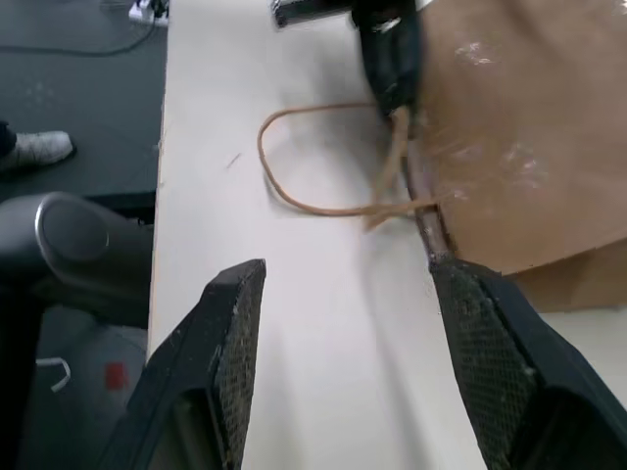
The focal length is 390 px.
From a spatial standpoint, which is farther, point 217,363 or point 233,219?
point 233,219

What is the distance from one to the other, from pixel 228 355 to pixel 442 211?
16.7 centimetres

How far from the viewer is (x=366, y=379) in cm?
17.1

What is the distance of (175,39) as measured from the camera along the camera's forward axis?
277mm

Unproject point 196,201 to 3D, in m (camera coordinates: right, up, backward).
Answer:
(-0.062, 0.019, -0.211)

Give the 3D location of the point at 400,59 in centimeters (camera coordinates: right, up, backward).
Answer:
(4.6, 9.1, -19.7)

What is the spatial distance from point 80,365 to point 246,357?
95.5cm

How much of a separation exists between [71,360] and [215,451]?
38.30 inches

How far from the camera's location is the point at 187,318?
7.0 centimetres

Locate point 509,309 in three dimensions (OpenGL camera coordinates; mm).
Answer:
(36, -13, -69)

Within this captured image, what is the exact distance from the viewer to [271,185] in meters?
0.222

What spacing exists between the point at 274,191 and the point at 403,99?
0.281ft

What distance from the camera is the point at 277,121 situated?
24.7cm

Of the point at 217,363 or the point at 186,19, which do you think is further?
the point at 186,19

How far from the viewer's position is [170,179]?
0.215 meters

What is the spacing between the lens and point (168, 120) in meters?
0.236

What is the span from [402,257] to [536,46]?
0.121 metres

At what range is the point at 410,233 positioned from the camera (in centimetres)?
21.8

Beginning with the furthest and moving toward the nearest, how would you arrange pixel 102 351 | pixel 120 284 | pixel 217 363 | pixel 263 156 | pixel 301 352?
1. pixel 102 351
2. pixel 120 284
3. pixel 263 156
4. pixel 301 352
5. pixel 217 363

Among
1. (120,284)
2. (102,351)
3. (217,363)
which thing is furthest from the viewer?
(102,351)

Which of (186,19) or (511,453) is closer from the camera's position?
(511,453)

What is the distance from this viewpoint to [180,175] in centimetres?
21.7
